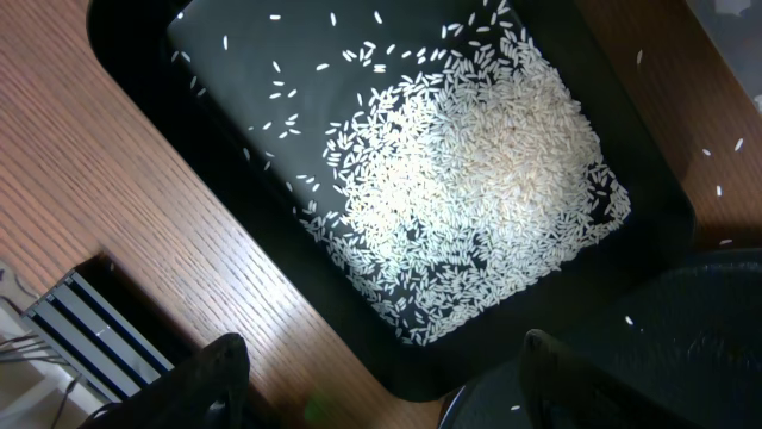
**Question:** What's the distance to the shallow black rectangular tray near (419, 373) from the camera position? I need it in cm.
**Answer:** The shallow black rectangular tray sits about 24.5 centimetres away.

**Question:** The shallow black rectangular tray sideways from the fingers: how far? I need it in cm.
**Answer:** Close to 2.4 centimetres right.

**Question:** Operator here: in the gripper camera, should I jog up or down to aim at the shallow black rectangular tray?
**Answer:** In the picture, down.

